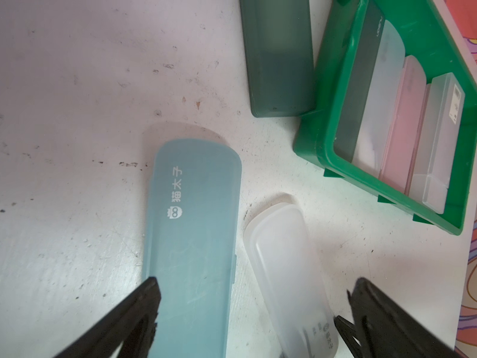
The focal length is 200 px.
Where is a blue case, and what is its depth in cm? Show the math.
Location: (189, 259)
Edge pixels: (145, 246), (234, 252)
Size in the image = sqrt((234 - 145)^2 + (252 - 246)^2) = 89 px
Real size: about 7.4 cm
Depth = focal length * real size / size in the image = 200 * 7.4 / 89 = 16.6 cm
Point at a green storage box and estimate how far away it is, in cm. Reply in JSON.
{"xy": [413, 16], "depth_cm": 26.9}
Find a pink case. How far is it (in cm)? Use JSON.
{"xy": [404, 131], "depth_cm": 31.0}
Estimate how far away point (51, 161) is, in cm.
13.4
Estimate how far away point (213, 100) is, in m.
0.186
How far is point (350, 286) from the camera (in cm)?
30.0
